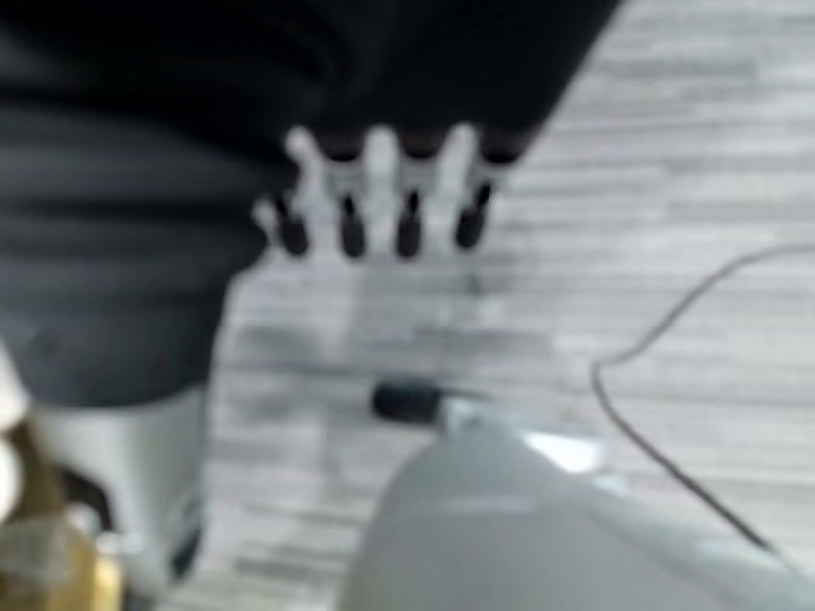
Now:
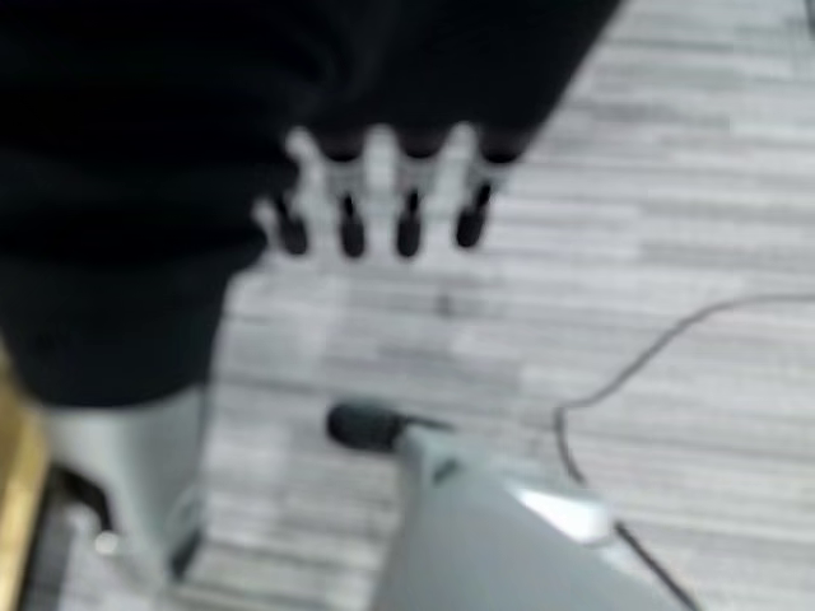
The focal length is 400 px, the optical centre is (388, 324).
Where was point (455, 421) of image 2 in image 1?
[490, 391]
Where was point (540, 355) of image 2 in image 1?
[570, 323]
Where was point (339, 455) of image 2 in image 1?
[383, 429]
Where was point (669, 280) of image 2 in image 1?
[697, 238]
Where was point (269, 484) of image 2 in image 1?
[324, 459]
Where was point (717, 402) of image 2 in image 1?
[750, 356]
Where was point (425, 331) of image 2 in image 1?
[456, 309]
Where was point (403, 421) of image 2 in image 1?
[439, 395]
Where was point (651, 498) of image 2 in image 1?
[686, 451]
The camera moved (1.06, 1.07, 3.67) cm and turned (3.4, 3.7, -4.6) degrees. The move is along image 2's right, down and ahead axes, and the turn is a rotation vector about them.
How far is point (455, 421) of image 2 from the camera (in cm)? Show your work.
In image 1: (490, 391)
Lens distortion: small
With the camera's turn undone = (490, 391) rotated by (-3.4, -3.7, 4.6) degrees = (457, 422)
Shift in x = 457 - 455 = 2 px, too small to triangulate
Depth by eye ≈ 58.1 cm
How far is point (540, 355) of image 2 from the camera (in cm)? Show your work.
In image 1: (570, 323)
Lens distortion: small
With the camera's turn undone = (570, 323) rotated by (-3.4, -3.7, 4.6) degrees = (539, 360)
Shift in y = 360 - 355 = 5 px, too small to triangulate
Depth by eye ≈ 60.0 cm
